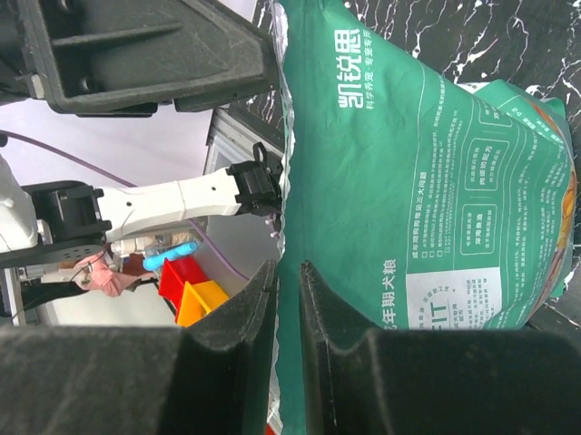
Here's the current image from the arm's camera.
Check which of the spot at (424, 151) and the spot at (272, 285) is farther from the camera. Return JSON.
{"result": "spot at (424, 151)"}
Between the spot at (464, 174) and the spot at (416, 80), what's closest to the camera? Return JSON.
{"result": "spot at (416, 80)"}
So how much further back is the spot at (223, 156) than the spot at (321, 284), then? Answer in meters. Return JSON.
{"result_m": 0.727}
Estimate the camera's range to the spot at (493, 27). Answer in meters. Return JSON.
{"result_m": 0.402}
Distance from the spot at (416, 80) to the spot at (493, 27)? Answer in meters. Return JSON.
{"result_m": 0.327}
